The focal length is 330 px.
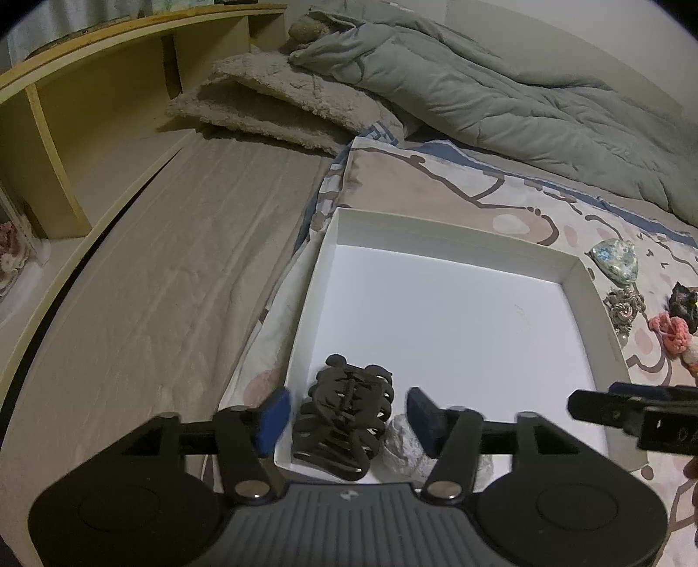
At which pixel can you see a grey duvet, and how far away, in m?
[501,87], 0.595 m

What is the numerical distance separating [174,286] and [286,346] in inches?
6.70

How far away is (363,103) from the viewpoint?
0.513 m

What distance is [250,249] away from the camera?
37.6 cm

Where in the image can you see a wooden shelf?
[87,114]

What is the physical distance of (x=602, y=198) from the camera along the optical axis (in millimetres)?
541

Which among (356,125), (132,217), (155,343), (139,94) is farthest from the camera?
(139,94)

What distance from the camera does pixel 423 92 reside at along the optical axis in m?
0.504

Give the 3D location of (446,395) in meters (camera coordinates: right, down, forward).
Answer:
(0.083, 0.065, 0.261)

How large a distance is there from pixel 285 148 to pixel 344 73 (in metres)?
0.186

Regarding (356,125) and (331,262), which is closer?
(331,262)

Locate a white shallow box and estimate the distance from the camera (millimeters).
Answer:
(580, 266), 324 millimeters

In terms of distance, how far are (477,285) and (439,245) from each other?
0.061 m

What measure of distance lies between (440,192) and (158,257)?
0.407 metres

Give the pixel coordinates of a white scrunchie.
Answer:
(403,447)

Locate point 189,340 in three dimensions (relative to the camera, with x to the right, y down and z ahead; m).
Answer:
(-0.155, 0.022, 0.292)

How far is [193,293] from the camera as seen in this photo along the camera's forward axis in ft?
1.073

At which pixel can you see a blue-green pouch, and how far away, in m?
[615, 261], 0.362 m

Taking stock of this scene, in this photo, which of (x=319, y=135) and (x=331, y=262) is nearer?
(x=331, y=262)

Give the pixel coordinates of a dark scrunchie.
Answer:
(685,300)

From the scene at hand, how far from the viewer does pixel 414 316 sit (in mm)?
311

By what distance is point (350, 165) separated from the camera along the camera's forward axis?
443 mm

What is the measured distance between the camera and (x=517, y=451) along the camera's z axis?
2.81 inches
